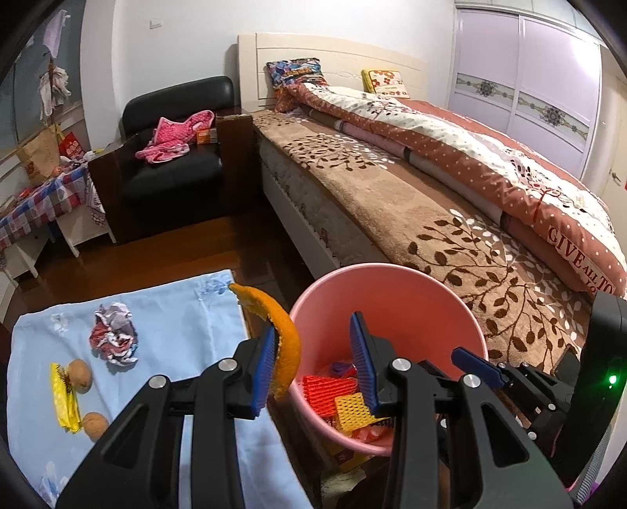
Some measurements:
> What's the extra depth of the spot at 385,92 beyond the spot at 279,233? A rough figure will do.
Roughly 34 cm.
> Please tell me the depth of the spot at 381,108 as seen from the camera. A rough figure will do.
Roughly 69 cm.
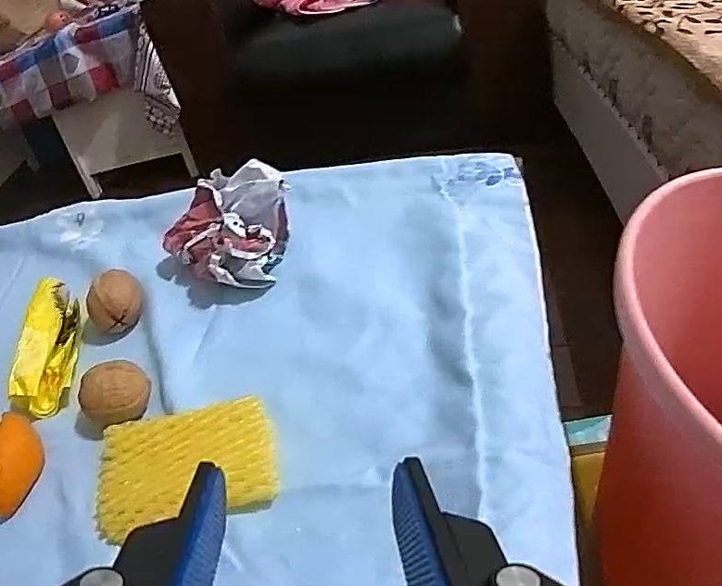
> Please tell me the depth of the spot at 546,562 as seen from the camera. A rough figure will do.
Roughly 17 cm.
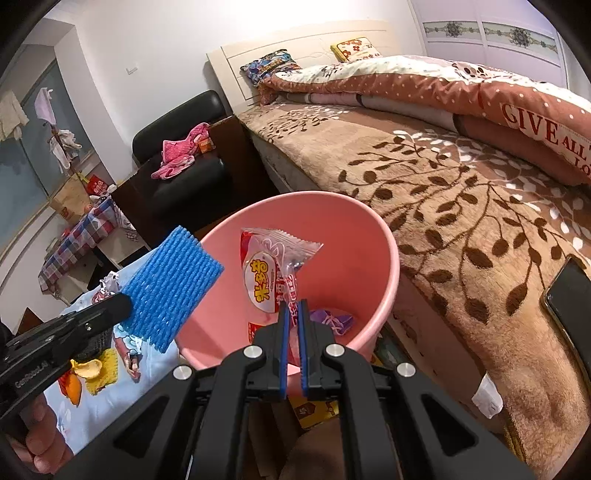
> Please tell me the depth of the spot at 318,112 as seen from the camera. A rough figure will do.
Roughly 62 cm.
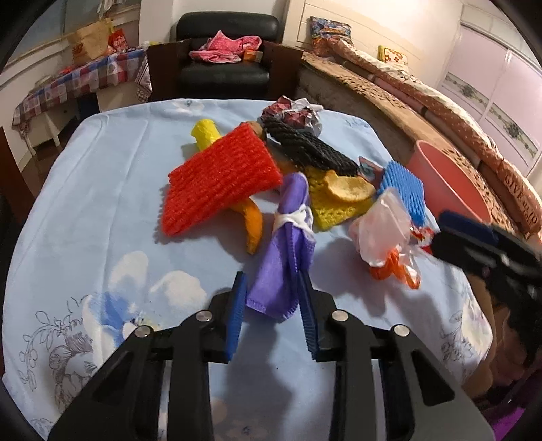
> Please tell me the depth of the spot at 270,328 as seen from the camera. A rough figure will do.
Roughly 12 cm.
